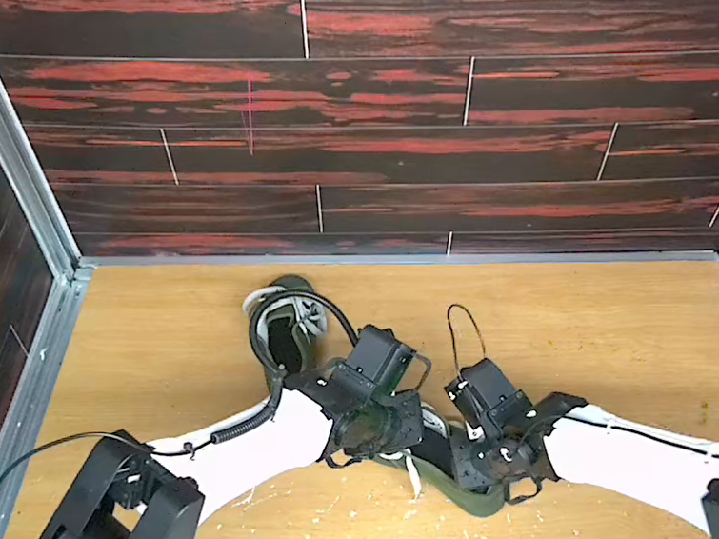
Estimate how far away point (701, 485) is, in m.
0.512
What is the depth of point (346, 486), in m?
0.960
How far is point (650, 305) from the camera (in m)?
1.167
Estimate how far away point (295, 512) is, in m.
0.935
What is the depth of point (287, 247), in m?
1.247
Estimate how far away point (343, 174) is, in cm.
111.1
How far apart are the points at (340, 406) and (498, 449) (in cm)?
16.7
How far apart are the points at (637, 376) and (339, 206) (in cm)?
54.7
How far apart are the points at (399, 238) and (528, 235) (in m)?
0.222
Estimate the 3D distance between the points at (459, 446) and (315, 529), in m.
0.230
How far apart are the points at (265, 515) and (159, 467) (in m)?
0.453
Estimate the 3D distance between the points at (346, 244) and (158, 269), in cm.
33.4
